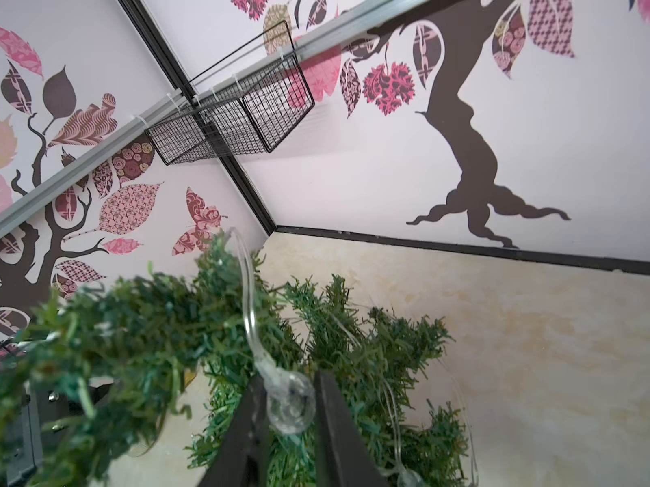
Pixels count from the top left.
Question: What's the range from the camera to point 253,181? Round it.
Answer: The estimated depth of point 253,181 from the camera is 83 centimetres.

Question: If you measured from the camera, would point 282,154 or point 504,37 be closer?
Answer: Checking point 282,154 against point 504,37, the one with less depth is point 504,37.

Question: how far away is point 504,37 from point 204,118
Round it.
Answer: Taking depth into account, point 204,118 and point 504,37 are 63 centimetres apart.

